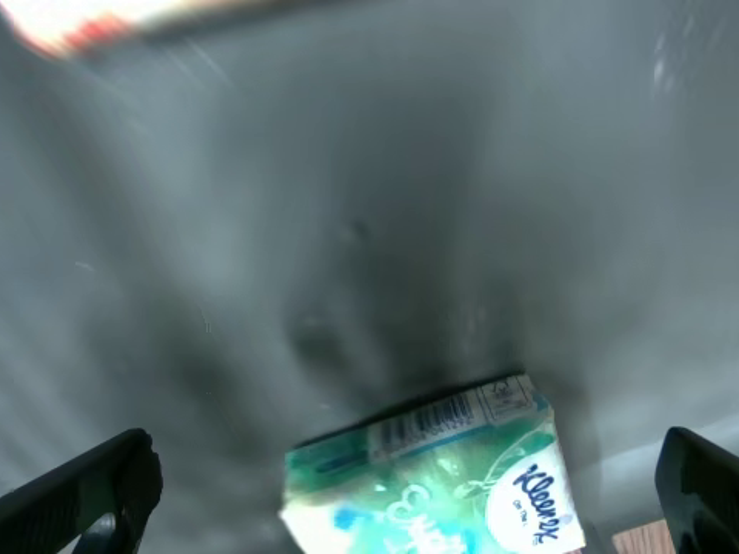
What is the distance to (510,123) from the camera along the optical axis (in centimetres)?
11.4

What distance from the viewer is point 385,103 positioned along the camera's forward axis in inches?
4.39

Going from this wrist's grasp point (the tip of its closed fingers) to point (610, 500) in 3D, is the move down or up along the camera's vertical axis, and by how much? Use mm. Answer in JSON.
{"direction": "down", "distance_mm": 39}

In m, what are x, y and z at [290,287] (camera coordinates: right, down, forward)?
(-0.020, 0.003, 0.130)

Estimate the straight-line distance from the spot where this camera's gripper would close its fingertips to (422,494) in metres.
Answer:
0.04

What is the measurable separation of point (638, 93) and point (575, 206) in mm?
30

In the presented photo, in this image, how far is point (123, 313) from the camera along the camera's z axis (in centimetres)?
13.3

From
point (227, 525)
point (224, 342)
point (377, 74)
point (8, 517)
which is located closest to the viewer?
point (8, 517)

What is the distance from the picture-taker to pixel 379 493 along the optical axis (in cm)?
12.8

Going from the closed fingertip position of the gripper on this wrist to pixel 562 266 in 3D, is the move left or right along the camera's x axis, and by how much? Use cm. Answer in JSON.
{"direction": "right", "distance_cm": 4.5}

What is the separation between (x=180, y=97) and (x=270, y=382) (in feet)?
0.25

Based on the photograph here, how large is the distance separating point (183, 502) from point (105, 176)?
0.10 metres

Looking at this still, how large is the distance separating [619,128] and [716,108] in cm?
2.4

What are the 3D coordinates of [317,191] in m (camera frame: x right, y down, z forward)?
(-0.012, -0.020, 0.120)

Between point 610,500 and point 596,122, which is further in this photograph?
point 610,500

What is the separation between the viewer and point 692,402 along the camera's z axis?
0.15 metres

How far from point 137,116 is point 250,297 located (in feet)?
0.16

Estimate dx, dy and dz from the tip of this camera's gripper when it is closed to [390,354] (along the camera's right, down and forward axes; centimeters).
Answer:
(-0.1, -1.2, 4.5)

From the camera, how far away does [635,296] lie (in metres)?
0.13

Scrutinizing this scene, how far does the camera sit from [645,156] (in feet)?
0.39

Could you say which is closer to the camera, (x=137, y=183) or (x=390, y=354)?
(x=137, y=183)

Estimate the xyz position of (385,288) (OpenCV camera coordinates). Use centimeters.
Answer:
(0.5, 0.3, 13.1)

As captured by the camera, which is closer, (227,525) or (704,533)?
(704,533)

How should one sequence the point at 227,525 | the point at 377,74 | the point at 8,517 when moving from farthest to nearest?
the point at 227,525, the point at 377,74, the point at 8,517

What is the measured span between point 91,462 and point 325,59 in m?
0.09

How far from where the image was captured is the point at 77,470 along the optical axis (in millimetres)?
79

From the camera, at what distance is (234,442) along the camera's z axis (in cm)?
15.2
